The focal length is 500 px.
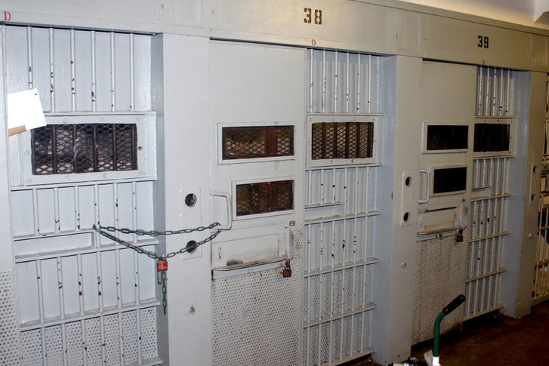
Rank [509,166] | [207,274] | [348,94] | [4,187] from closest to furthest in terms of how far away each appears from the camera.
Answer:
[4,187], [207,274], [348,94], [509,166]

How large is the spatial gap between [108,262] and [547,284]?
5292mm

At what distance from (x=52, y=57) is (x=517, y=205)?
4850 millimetres

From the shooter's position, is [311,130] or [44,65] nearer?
[44,65]

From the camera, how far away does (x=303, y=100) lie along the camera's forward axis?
377 centimetres

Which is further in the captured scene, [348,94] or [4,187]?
[348,94]

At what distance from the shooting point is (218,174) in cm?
343

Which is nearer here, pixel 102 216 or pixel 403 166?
pixel 102 216

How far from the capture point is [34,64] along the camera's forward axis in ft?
9.55

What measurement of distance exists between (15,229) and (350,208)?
259 cm

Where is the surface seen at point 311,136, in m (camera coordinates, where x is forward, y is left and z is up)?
(3.94, -0.29, 0.36)

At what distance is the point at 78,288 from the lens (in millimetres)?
3143

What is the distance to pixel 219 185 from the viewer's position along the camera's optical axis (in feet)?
11.3

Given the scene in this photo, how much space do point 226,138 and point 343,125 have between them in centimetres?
115

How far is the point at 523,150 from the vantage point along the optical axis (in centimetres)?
543

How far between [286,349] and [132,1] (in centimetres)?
271

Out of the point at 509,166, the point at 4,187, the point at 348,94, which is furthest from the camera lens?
the point at 509,166

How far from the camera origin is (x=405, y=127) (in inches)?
170

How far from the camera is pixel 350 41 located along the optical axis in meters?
3.91

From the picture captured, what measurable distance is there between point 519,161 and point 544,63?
1.10 meters

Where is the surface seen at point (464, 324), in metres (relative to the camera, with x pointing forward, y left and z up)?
(5.32, -2.02, -1.51)

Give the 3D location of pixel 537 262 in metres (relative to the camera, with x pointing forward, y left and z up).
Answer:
(5.90, -3.11, -0.94)

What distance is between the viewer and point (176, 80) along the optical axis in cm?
312
